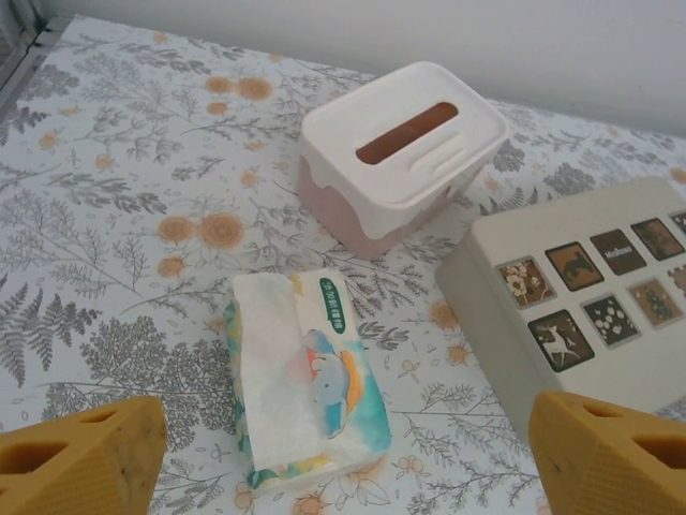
Q: In this picture, how far from the camera is the surface at <427, 77>?
A: about 0.423 m
Q: In this picture, how far from the camera is the surface at <541, 440>?
A: about 0.090 m
Q: In this picture, how far from the camera is the surface at <208, 37>?
A: about 0.561 m
Q: In this picture, how far from the camera is the surface at <638, 17>?
A: about 0.503 m
Q: In this picture, how far from the camera is the surface at <355, 206>?
A: about 0.348 m
Q: In this picture, how far from the camera is the surface at <428, 297>?
A: about 0.400 m
